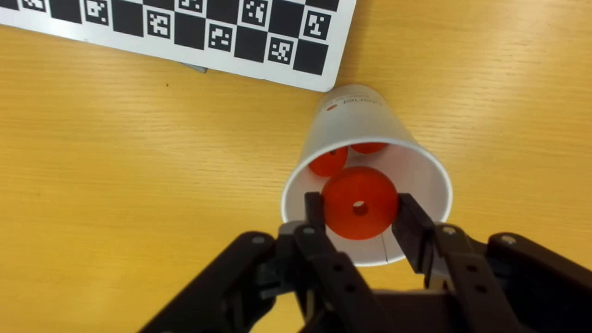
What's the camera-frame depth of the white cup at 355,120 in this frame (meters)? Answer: Roughly 0.177 m from the viewpoint.
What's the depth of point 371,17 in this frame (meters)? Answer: Roughly 0.228 m from the viewpoint.
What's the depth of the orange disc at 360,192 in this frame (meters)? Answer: Roughly 0.162 m from the viewpoint.
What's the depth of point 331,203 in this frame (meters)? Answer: Roughly 0.164 m from the viewpoint.
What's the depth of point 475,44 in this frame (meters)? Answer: Roughly 0.233 m from the viewpoint.
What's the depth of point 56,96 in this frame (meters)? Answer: Roughly 0.276 m from the viewpoint.
